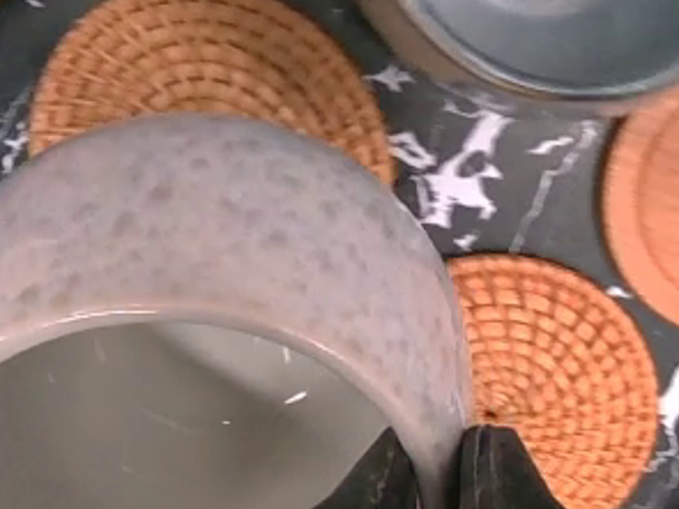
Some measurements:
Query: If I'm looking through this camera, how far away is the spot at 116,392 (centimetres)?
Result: 19.0
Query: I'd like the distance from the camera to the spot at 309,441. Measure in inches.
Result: 7.7
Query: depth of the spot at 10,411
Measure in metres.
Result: 0.161
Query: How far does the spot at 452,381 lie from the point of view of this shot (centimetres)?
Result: 14.1
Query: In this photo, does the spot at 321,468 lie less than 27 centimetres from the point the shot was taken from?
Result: Yep.
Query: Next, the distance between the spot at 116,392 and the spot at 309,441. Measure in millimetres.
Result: 40
